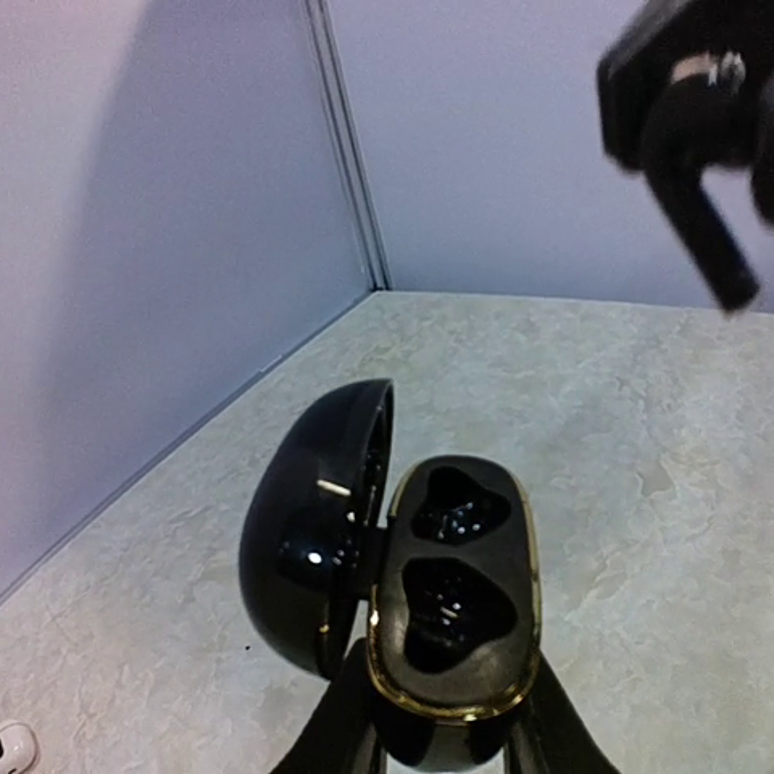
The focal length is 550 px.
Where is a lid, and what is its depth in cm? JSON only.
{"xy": [312, 520], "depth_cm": 6.7}
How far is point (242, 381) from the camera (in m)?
0.730
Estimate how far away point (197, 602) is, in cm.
39.1
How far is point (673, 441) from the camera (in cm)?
45.7
